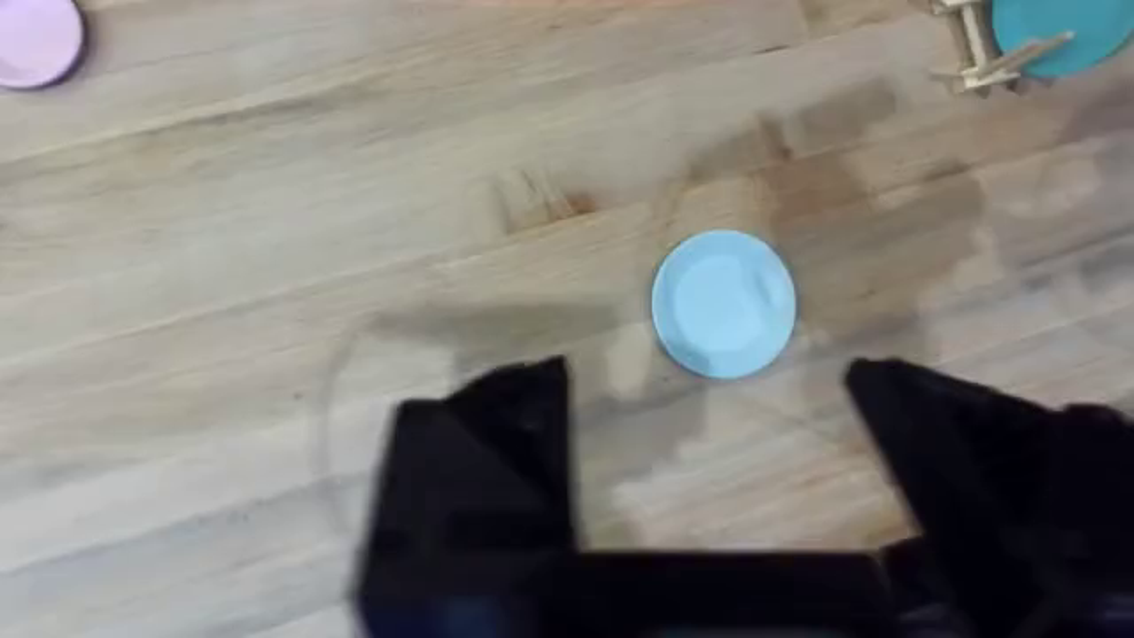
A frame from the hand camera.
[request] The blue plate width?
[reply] approximately 11.5 cm
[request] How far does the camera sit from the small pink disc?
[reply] approximately 45.2 cm
